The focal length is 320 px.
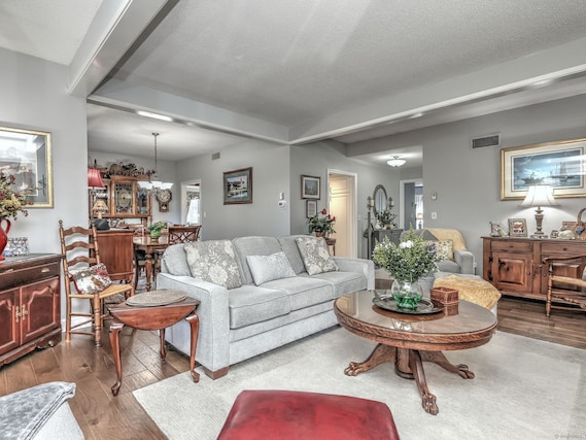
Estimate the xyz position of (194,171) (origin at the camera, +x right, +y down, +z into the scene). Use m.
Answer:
(-2.44, -1.19, 7.85)

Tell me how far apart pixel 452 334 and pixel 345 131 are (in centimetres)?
368

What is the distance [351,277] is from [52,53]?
3.65m

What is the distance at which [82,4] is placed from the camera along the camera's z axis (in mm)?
2261

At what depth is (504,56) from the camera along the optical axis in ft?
10.7

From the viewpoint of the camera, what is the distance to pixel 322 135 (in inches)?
203

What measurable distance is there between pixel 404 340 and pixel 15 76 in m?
3.91

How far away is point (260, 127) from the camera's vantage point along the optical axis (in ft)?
17.1

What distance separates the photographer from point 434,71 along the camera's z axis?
357 cm

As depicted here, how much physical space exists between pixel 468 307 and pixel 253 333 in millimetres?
1567

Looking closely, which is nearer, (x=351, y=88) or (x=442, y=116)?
(x=351, y=88)

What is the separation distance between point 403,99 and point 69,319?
446 cm

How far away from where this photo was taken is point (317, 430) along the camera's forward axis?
1.11m

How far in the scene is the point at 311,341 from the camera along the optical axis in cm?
293

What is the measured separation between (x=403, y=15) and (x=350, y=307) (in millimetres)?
2271

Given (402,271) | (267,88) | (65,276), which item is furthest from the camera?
(267,88)

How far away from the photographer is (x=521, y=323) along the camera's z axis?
352cm

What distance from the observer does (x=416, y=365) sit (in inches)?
82.5

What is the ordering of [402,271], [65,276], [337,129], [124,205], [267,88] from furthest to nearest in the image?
[124,205] > [337,129] > [267,88] > [65,276] > [402,271]

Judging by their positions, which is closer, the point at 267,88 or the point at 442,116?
the point at 267,88

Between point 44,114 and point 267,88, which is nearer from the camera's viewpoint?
point 44,114

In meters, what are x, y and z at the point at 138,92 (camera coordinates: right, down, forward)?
(-1.83, -1.51, 3.74)

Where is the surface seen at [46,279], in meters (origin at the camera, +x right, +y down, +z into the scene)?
(-2.12, 0.51, 2.69)
